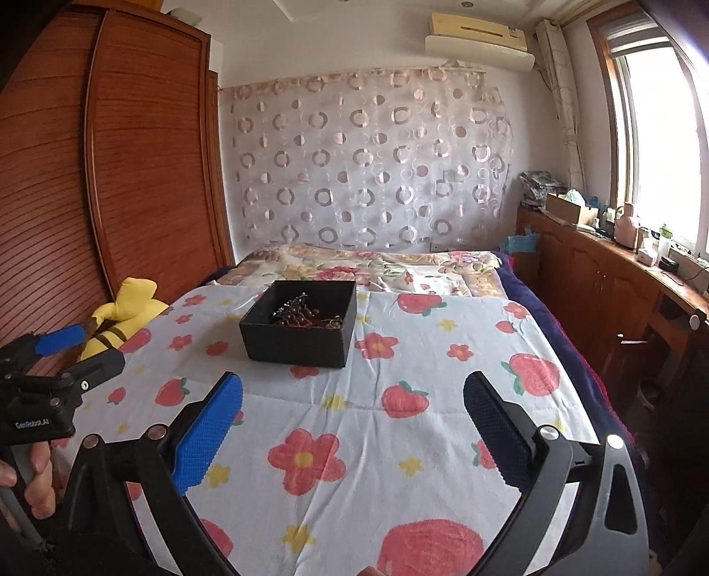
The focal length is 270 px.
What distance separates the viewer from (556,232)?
136.4cm

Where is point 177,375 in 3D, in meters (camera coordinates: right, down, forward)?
(-0.234, 0.102, 0.300)

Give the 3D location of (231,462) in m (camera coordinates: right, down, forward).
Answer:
(-0.112, 0.149, 0.199)

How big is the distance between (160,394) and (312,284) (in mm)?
269

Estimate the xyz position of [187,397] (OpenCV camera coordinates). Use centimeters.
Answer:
(-19.8, 11.7, 26.7)

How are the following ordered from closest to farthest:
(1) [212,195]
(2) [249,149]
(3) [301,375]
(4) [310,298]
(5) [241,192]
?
(3) [301,375], (4) [310,298], (1) [212,195], (2) [249,149], (5) [241,192]

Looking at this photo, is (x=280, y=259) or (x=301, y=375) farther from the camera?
(x=280, y=259)

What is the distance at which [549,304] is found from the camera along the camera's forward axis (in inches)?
57.93

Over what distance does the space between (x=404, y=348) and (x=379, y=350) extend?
33 millimetres

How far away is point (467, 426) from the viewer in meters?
0.227

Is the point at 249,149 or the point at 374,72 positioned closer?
the point at 374,72

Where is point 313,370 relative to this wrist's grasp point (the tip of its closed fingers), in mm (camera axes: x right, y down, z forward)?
(-49, 49, 186)

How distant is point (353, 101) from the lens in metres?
1.687

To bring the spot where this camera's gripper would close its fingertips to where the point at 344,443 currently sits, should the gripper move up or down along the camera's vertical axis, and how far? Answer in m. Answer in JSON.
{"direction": "down", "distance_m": 0.095}

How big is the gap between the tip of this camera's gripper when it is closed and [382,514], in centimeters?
13.2

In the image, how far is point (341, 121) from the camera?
1.775 m

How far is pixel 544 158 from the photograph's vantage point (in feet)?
5.349

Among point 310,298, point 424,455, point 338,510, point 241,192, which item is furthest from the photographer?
point 241,192

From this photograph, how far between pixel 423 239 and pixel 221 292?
1877mm

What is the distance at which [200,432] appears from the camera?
0.232 feet

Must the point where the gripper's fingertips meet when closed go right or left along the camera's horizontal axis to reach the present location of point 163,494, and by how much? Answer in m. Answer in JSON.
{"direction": "left", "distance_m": 0.044}

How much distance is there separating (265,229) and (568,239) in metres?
2.308

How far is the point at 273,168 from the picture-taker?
1.999 metres

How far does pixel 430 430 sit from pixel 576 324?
1.516 m

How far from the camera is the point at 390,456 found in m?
0.209

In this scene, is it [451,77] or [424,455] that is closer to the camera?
[424,455]

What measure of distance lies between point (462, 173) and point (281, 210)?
1.499 metres
